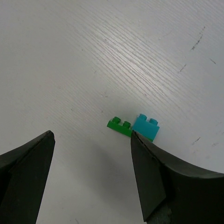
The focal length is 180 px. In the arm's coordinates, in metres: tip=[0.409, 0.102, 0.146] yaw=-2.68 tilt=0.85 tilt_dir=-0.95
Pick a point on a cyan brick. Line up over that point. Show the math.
Cyan brick: pixel (146, 127)
Where the gripper would land: (108, 123)
Gap right in the image: about 0.049 m
Gap up in the image: about -0.004 m
Image right, in the arm's axes = (cos(yaw), sin(yaw)) = (cos(-2.68), sin(-2.68)) = (-0.895, -0.445)
Image up, in the arm's axes = (-sin(yaw), cos(yaw)) = (0.445, -0.895)
Move = gap right * image right + gap up * image up = 0.049 * (-0.895, -0.445) + (-0.004) * (0.445, -0.895) = (-0.046, -0.018) m
New position = tip + move = (0.409, 0.102) + (-0.046, -0.018) = (0.363, 0.084) m
Length of the move = sqrt((-0.046)^2 + (-0.018)^2) = 0.049 m
Already lined up (within 0.02 m)? 0.049 >= 0.02, so no
